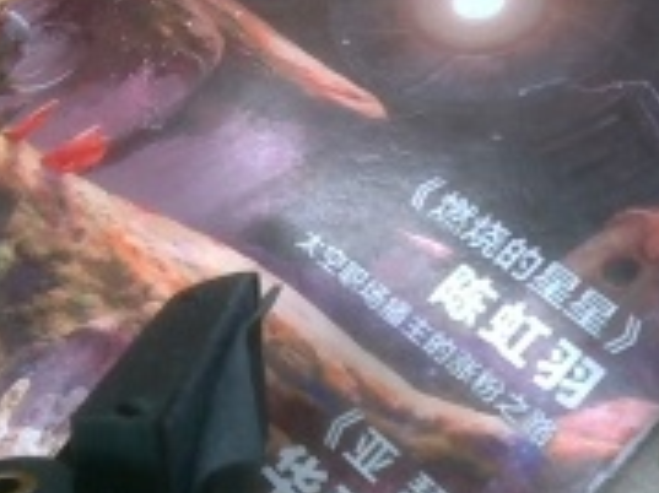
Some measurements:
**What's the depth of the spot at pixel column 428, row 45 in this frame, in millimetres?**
133 mm

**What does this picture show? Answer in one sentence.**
It shows a close-up of a colourful printed cover with white Chinese text and a dark gripper finger in front of it.

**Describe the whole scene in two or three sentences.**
A printed cover with painted, space-like artwork in purple, dark grey, orange and pink fills nearly the whole view, with a bright glowing light at the top. White Chinese text runs at a slant across the right side, including the title 《燃烧的星星》 and the name 陈虹羽. A dark gripper finger reaches in at the lower left.

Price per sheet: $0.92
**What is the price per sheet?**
$0.92

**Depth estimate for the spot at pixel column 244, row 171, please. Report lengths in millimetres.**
128 mm

